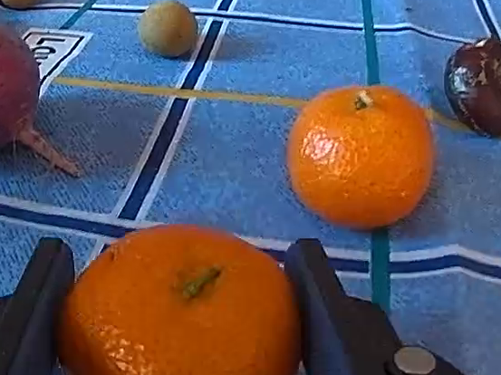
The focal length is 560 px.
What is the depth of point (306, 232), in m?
0.164
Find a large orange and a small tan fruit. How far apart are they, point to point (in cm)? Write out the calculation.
Large orange: at (180, 324), depth ≈ 8.6 cm
Small tan fruit: at (166, 26), depth ≈ 25.0 cm
Gap in the image plane ≈ 7.2 cm
Depth gap = 25.0 - 8.6 = 16.4 cm
Total distance = sqrt(gap in the image plane^2 + depth gap^2) = sqrt(7.2^2 + 16.4^2) = 17.9 cm
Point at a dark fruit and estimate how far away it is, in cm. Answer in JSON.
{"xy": [483, 71], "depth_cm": 19.1}
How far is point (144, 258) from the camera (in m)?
0.097
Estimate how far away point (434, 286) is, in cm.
13.9
